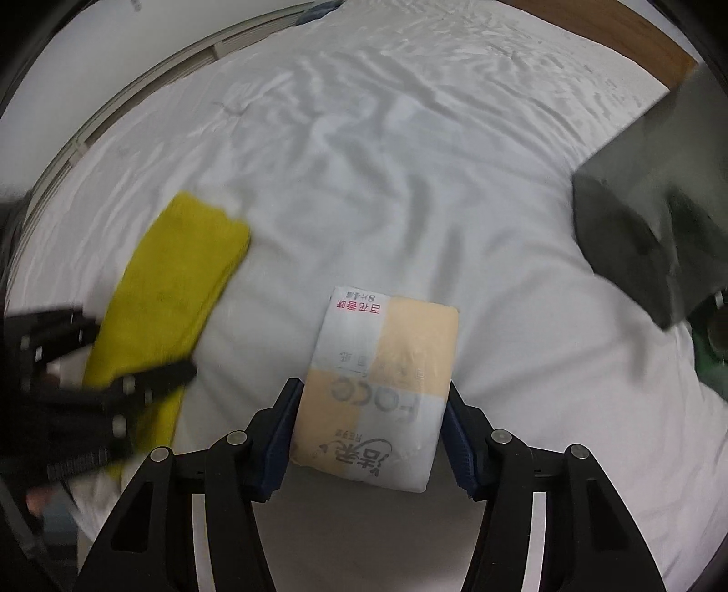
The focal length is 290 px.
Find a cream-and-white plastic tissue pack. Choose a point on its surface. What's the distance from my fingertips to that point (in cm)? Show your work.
Where the fingertips would meet: at (375, 391), depth ≈ 12.9 cm
Cream-and-white plastic tissue pack: at (377, 381), depth ≈ 9.6 cm
Forward = object depth - fingertip depth = 9.6 - 12.9 = -3.3 cm
Right of the fingertips ≈ 0.1 cm
Down from the fingertips ≈ -1.3 cm
Straight-line distance = √(forward² + right² + down²) = √((-3.3)² + 0.1² + (-1.3)²) = 3.5 cm
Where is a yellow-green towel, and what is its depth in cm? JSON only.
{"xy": [178, 272], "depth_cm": 13.9}
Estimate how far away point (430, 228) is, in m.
0.145
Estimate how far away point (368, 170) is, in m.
0.165
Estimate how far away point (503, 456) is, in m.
0.064
